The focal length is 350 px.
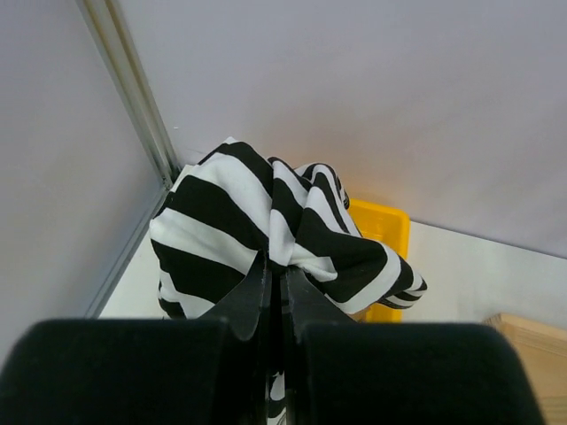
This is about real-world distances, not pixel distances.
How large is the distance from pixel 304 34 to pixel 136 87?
23.9 centimetres

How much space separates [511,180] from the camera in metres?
0.423

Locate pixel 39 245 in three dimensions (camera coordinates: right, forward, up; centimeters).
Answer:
(-27.7, 38.6, -3.4)

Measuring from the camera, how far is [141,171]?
54.4 centimetres

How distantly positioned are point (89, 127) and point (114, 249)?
0.188m

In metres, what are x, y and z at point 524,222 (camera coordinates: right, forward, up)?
(0.338, 0.483, -0.010)

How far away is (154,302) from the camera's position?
18.60 inches

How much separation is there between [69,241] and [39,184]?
0.308 feet

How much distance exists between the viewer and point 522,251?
528 mm

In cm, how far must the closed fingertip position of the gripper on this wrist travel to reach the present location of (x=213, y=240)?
2.9

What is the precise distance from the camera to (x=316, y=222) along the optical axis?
134 millimetres

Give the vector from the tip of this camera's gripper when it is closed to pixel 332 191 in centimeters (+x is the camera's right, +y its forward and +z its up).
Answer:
(2.4, 1.3, 3.1)

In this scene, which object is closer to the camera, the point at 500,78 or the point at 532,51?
the point at 532,51

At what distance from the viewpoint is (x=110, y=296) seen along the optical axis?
0.483m

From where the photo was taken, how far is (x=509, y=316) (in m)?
0.421

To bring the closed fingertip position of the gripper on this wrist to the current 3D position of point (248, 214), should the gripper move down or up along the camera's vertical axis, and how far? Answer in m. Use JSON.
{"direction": "up", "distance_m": 0.020}

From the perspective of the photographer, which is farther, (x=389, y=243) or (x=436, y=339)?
(x=389, y=243)

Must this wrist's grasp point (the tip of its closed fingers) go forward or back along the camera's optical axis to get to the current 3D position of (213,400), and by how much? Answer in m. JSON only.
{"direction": "back", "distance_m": 0.115}

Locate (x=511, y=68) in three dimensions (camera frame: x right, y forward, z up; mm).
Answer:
(207, 311, 134)

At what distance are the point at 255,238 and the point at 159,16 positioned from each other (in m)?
0.347

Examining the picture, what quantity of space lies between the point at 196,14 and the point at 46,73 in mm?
160

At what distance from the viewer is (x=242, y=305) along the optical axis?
8.6 centimetres

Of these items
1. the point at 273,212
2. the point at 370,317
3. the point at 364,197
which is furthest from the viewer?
the point at 364,197

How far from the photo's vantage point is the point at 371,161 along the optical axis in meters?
0.466

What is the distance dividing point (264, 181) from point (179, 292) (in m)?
0.062

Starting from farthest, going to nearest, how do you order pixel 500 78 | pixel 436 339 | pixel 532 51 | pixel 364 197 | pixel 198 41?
1. pixel 364 197
2. pixel 198 41
3. pixel 500 78
4. pixel 532 51
5. pixel 436 339
